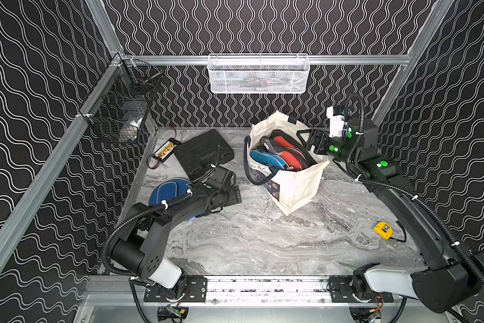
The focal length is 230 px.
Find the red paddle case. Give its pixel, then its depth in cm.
(294, 157), 87.8 cm
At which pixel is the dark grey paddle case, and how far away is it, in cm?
(280, 140), 99.4 cm
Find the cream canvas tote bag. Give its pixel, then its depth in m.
(278, 157), 0.878 m
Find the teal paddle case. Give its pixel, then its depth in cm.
(261, 157), 95.5 cm
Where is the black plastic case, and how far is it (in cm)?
(192, 154), 104.7 cm
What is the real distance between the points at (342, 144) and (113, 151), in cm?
85.0
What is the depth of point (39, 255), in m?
0.592
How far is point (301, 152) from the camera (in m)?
0.910
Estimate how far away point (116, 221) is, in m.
0.948
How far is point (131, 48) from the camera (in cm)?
93.6
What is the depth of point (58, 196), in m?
0.654
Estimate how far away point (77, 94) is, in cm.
72.6
